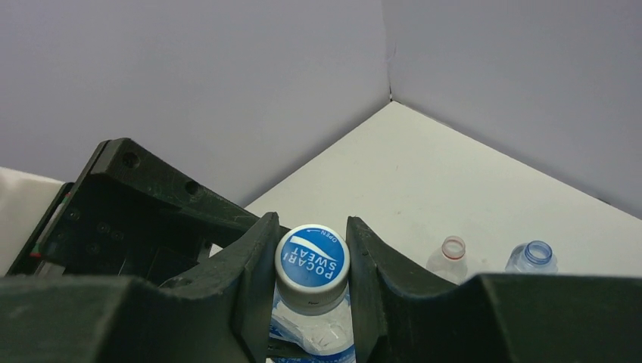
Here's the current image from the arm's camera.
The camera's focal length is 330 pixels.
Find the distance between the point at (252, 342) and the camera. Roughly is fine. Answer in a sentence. That's 90 mm.
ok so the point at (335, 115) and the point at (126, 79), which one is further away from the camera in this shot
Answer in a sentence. The point at (335, 115) is the more distant one.
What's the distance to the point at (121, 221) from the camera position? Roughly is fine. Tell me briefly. Roughly 161 mm from the viewpoint.
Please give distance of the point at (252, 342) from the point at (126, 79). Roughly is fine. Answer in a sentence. My estimate is 582 mm.
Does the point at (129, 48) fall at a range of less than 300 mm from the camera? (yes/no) no
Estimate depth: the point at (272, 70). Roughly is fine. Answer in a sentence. It's roughly 698 mm from the lens.
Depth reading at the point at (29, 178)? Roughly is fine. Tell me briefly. About 141 mm.
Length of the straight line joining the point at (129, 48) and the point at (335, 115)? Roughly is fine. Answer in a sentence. I get 498 mm.
